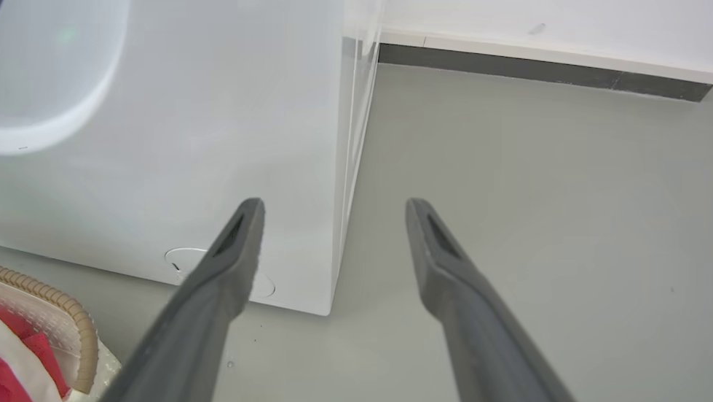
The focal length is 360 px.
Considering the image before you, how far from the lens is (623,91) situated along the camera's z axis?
778 millimetres

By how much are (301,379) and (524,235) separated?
361mm

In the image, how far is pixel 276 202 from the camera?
0.246 m

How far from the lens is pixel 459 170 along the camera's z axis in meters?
0.610

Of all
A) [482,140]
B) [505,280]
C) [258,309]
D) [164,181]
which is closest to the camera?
[164,181]

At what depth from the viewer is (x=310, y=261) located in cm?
30.9

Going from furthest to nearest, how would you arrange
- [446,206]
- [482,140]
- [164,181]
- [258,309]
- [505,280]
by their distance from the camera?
[482,140] → [446,206] → [505,280] → [258,309] → [164,181]

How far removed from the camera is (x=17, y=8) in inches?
6.88

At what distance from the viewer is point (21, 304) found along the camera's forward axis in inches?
12.02

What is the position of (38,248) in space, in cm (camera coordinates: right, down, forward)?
(-38.4, 5.8, 40.1)

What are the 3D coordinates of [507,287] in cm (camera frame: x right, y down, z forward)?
(19.4, 11.0, 48.2)

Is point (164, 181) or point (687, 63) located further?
point (687, 63)

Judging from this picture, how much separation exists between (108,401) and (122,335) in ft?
1.415

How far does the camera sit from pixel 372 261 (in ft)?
1.618

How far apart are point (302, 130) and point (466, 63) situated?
706 millimetres

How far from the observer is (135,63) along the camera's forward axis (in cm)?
16.7

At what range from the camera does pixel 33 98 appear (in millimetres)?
226

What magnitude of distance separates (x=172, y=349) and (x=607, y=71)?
3.031 ft

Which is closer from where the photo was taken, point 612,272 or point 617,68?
point 612,272

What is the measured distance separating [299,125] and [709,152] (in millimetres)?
831

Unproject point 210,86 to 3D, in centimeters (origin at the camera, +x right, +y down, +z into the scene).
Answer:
(-7.4, -5.8, 17.4)

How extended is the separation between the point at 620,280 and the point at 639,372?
4.70 inches
